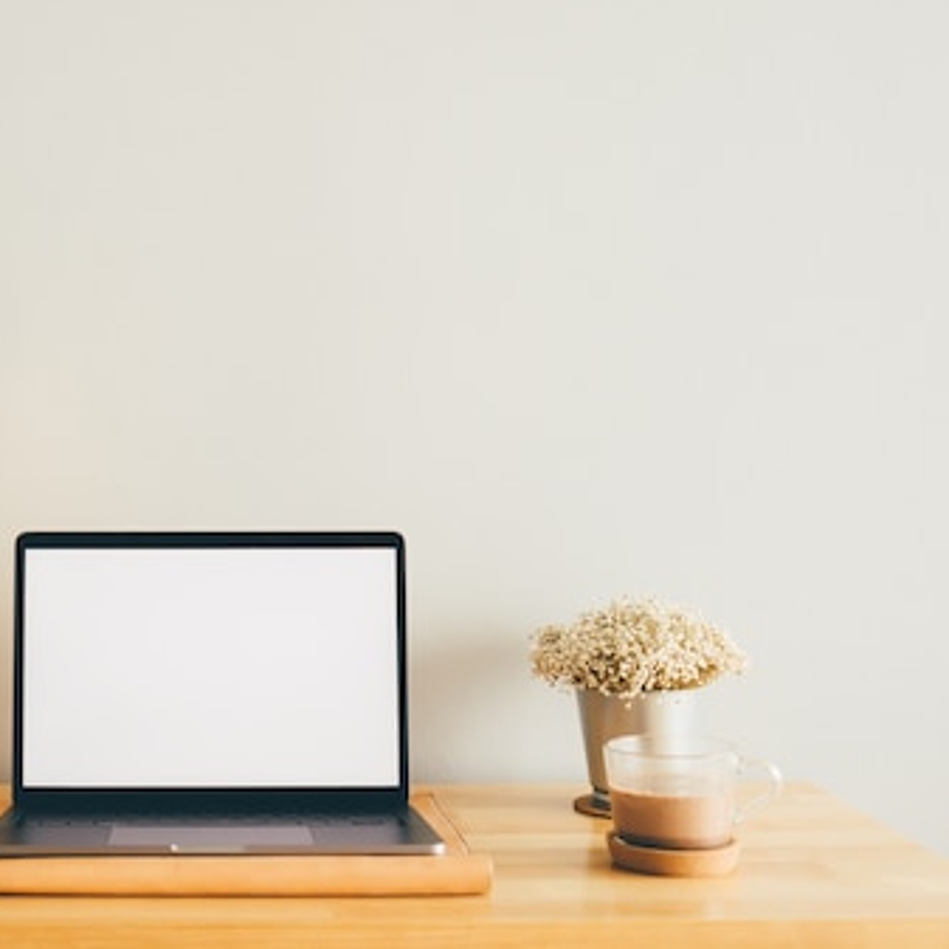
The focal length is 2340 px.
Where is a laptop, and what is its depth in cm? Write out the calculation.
Position in the image: (209, 696)
Endpoints: (18, 702), (401, 691)
Span in pixels = sqrt((401 - 18)^2 + (702 - 691)^2) = 383 px
Real span ≈ 30.4 cm
Depth = focal length * real span / span in pixels = 2340 * 30.4 / 383 = 185.7 cm
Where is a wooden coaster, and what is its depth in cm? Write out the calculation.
Position in the image: (674, 857)
Endpoints: (609, 851), (739, 860)
Span in pixels = sqrt((739 - 609)^2 + (860 - 851)^2) = 130 px
Real span ≈ 9.3 cm
Depth = focal length * real span / span in pixels = 2340 * 9.3 / 130 = 167.4 cm
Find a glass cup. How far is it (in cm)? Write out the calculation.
Position in the image: (682, 789)
Endpoints: (612, 789), (781, 789)
Span in pixels = 781 - 612 = 169 px
Real span ≈ 12.2 cm
Depth = focal length * real span / span in pixels = 2340 * 12.2 / 169 = 168.9 cm
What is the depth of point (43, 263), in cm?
204.8
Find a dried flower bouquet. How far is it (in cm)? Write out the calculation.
Position in the image: (635, 651)
Endpoints: (533, 651), (742, 651)
Span in pixels = 742 - 533 = 209 px
Real span ≈ 16.8 cm
Depth = focal length * real span / span in pixels = 2340 * 16.8 / 209 = 188.1 cm
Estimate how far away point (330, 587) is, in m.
1.87
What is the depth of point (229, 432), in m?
2.04
